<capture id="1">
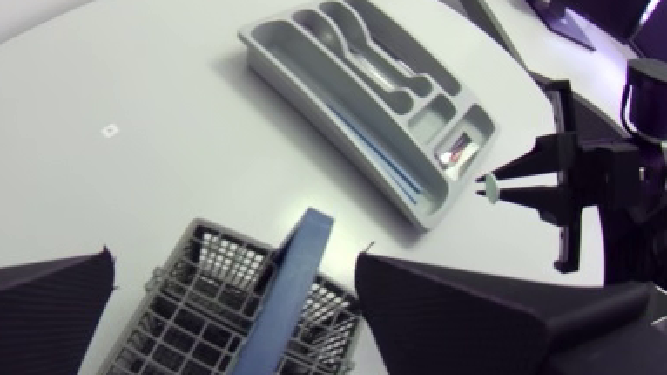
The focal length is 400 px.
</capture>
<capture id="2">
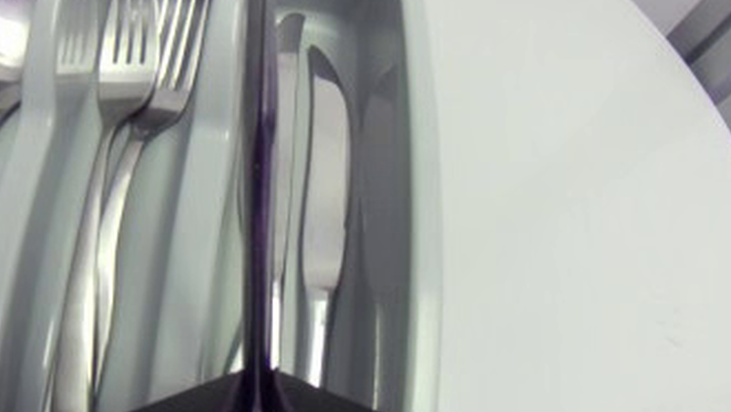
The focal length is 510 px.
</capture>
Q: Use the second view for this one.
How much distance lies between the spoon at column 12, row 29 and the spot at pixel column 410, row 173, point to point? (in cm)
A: approximately 17.1 centimetres
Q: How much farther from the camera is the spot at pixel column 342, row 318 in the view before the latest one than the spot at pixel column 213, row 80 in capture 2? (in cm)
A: 13.6 centimetres
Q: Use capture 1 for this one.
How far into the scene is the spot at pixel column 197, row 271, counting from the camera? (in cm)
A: approximately 25.4 centimetres
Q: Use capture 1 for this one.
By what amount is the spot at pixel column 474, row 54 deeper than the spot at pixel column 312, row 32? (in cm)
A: approximately 19.7 centimetres
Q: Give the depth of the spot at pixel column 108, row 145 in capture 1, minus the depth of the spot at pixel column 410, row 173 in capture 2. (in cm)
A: 25.8 centimetres
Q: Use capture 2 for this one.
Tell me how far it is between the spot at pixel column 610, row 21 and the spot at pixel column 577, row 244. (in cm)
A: approximately 19.1 centimetres
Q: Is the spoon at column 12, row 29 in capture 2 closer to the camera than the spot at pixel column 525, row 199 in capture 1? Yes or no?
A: yes
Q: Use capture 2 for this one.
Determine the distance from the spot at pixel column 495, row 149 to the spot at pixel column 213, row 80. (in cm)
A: approximately 13.0 centimetres
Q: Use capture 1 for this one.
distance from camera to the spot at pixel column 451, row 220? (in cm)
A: approximately 52.5 centimetres
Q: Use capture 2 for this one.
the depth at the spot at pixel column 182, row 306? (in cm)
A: approximately 13.9 centimetres
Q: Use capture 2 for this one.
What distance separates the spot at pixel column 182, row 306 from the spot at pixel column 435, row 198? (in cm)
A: approximately 7.9 centimetres
